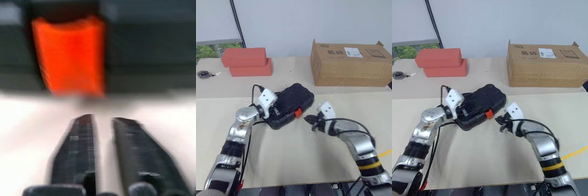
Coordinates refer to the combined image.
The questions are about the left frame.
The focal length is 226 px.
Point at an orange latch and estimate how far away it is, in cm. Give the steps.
Location: (68, 55)
Opposite edges: (37, 55), (104, 55)
Size in pixels = 104 - 37 = 67 px
Physical size ~ 2.8 cm
Depth = focal length * physical size / size in pixels = 226 * 2.8 / 67 = 9.4 cm
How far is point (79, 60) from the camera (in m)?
0.088
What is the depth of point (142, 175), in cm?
6.5
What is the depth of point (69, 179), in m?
0.063
